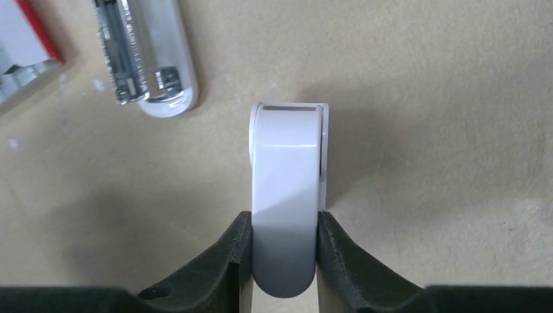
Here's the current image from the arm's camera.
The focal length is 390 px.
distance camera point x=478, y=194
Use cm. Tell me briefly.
I'd estimate 16.1 centimeters.

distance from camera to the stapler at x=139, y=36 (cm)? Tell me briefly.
The depth is 15.8 centimeters.

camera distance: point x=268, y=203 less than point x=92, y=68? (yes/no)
yes

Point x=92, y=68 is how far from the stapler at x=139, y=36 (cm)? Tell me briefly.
5.3 centimeters

